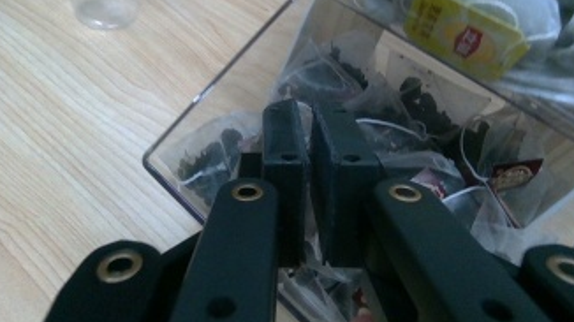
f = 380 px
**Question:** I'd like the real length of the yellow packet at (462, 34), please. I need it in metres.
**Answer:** 0.032 metres

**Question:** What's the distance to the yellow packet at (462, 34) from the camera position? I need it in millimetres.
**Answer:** 109 millimetres

